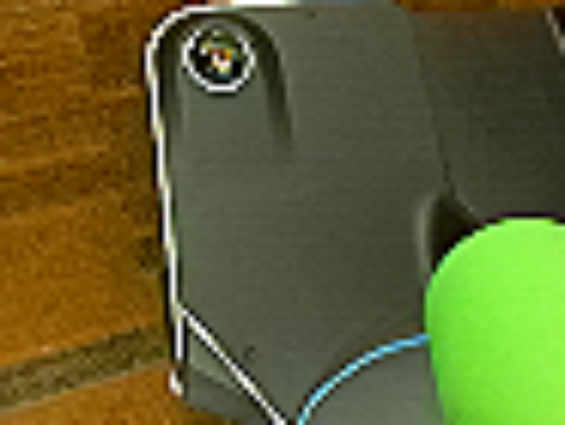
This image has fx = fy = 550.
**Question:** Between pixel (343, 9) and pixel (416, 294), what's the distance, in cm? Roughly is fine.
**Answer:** ~25cm

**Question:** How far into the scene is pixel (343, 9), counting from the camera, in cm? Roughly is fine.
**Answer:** ~47cm

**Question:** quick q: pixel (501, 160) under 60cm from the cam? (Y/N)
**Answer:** Y

